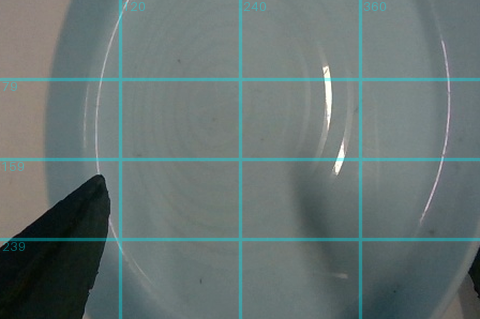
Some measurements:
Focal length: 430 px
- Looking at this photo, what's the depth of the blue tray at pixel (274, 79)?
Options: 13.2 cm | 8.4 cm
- 13.2 cm
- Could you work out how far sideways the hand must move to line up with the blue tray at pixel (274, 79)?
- left: 0.1 cm
